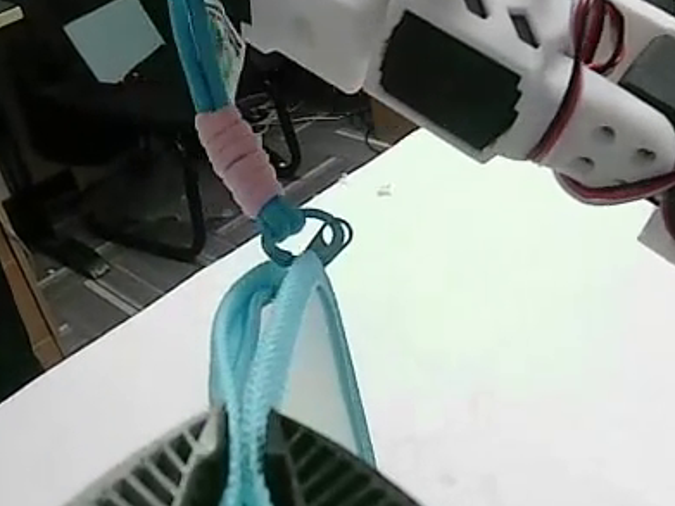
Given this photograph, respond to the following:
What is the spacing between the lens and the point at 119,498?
0.341 feet

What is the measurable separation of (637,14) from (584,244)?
433 mm

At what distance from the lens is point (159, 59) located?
2.526 metres

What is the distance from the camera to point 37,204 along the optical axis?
99.24 inches

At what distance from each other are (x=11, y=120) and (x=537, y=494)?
2.222 metres

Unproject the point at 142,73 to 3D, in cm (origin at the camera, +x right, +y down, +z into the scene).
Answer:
(-61.5, -56.7, 243.3)

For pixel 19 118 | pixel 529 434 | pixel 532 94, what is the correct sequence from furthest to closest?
pixel 19 118, pixel 529 434, pixel 532 94

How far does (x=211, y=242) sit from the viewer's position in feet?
7.770

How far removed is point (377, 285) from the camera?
0.669 m

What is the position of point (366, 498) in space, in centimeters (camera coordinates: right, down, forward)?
(0.4, 3.5, 11.0)

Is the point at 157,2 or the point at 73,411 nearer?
the point at 73,411

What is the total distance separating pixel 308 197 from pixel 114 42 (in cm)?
79.7

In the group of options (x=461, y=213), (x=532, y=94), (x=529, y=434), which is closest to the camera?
(x=532, y=94)

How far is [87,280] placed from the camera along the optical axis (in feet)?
7.578

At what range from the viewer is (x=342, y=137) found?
2895 millimetres

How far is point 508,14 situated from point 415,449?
0.347 meters

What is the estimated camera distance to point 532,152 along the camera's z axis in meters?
0.242

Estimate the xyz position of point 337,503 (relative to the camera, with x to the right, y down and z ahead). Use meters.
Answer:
(0.000, 0.035, 0.110)

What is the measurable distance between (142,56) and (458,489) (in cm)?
234.5

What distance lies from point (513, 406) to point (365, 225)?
0.270 meters

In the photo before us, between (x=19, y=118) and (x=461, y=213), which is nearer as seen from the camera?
(x=461, y=213)

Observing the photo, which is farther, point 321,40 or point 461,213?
point 461,213

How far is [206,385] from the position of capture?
0.594 m
